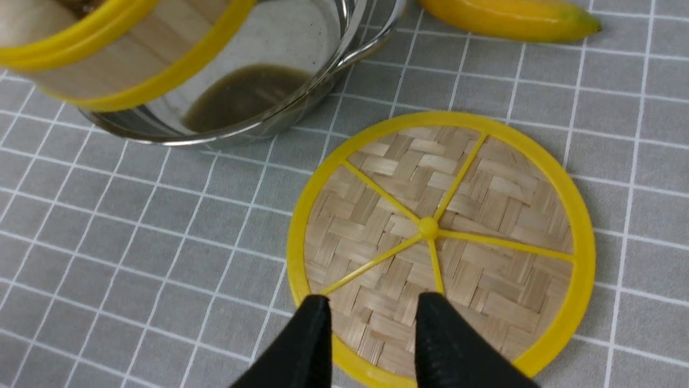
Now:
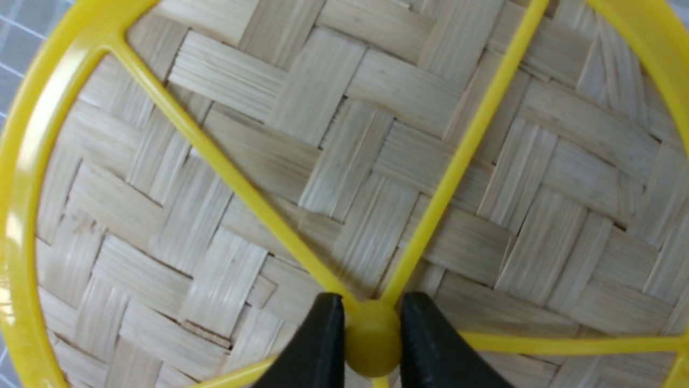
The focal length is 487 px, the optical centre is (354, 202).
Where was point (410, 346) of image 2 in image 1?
on the gripper
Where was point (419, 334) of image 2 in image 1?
on the gripper
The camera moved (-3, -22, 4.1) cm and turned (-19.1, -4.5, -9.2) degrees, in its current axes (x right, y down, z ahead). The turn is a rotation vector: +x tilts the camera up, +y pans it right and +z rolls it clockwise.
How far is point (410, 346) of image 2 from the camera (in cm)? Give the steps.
Same point in image 1: it moves with the camera, so can't triangulate
Depth by eye ≈ 9.8 cm
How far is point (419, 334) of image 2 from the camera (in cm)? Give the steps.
Same point in image 1: it moves with the camera, so can't triangulate
Depth by eye ≈ 9.5 cm
